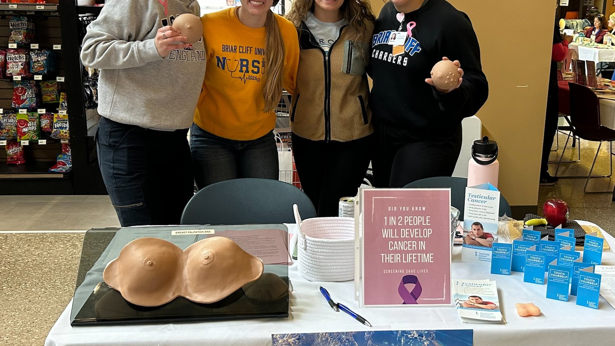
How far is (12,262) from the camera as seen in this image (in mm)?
3668

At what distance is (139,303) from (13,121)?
14.3 ft

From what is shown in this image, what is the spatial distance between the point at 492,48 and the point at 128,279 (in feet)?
10.7

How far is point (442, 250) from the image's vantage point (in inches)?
56.5

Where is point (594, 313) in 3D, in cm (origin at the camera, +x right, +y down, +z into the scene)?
(68, 33, 138)

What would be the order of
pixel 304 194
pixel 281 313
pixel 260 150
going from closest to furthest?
pixel 281 313 → pixel 304 194 → pixel 260 150

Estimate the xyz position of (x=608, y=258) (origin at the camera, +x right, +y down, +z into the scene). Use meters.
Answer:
(0.88, 0.25, 1.71)

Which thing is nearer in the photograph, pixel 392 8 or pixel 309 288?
pixel 309 288

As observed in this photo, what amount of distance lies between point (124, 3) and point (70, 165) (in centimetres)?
313

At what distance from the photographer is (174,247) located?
4.59ft

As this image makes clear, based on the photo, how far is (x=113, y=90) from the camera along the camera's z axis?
238 centimetres

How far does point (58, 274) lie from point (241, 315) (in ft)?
8.08

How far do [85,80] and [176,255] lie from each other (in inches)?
154

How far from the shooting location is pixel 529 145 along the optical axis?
4198 mm

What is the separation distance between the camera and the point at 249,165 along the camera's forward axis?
2563mm

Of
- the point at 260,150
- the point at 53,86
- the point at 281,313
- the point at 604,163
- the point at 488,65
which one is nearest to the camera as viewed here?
the point at 281,313

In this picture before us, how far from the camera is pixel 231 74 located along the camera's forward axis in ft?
7.98

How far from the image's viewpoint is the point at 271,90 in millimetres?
2444

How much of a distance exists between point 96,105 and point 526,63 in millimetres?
3368

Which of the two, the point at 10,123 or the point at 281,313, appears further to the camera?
the point at 10,123

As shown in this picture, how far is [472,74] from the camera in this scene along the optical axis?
8.01 feet

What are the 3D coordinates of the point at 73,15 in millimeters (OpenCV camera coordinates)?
(-1732, -1179, 4691)

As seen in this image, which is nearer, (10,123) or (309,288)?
(309,288)
